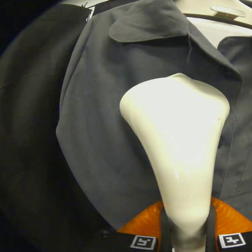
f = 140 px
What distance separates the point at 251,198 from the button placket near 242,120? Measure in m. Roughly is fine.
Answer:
Best guess: 0.17 meters.
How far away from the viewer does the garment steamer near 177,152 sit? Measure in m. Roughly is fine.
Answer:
The garment steamer near 177,152 sits about 0.09 meters away.
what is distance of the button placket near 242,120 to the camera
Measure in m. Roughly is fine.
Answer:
Estimated at 0.13 meters.
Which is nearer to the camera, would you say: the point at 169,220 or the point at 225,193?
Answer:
The point at 169,220 is closer.
